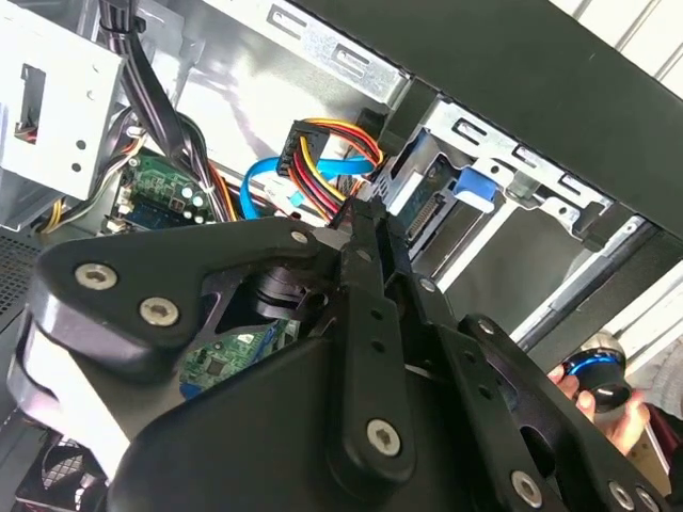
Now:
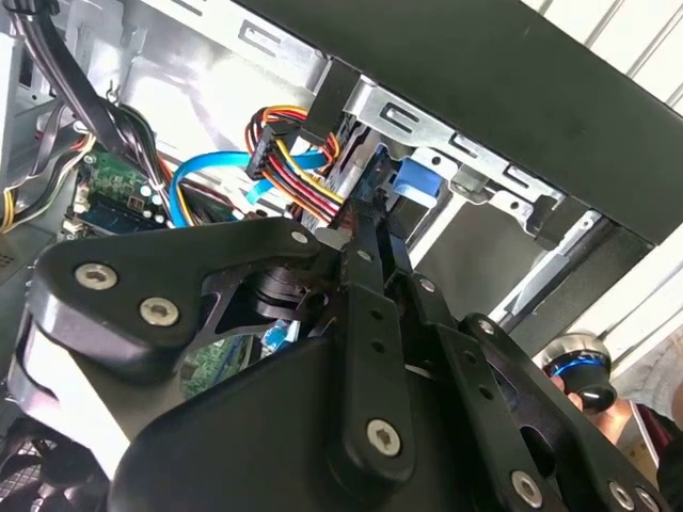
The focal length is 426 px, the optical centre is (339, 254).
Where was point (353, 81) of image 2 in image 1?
[430, 98]
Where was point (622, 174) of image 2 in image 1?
[668, 183]
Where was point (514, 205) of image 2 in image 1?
[563, 210]
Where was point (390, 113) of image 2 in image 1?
[461, 127]
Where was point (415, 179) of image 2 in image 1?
[474, 186]
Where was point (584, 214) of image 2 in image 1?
[629, 219]
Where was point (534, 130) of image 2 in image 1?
[591, 144]
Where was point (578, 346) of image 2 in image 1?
[595, 344]
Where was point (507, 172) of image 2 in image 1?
[562, 180]
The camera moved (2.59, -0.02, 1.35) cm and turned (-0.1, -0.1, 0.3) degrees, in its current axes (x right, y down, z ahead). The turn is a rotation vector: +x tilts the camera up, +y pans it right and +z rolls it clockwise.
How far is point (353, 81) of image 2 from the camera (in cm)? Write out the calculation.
In image 1: (430, 98)
Lens distortion: small
Corrected for the turn = (430, 98) rotated by (0.1, 0.1, -0.3) degrees = (430, 97)
Parallax in x = 430 - 353 = 77 px
Pixels from centre = 430 - 339 = 91 px
Depth = (focal length * move right - pixels from centre * move ahead) / parallax = (426 * 2.59 - 91 * 1.35) / 77 = (1103.34 - 122.85) / 77 = 980.49 / 77 = 12.7 cm
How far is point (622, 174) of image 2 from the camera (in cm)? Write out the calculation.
In image 1: (668, 183)
Lens distortion: small
Corrected for the turn = (668, 183) rotated by (0.1, 0.1, -0.3) degrees = (669, 180)
Parallax in x = 669 - 622 = 47 px
Pixels from centre = 669 - 339 = 330 px
Depth = (focal length * move right - pixels from centre * move ahead) / parallax = (426 * 2.59 - 330 * 1.35) / 47 = (1103.34 - 445.5) / 47 = 657.84 / 47 = 14.0 cm
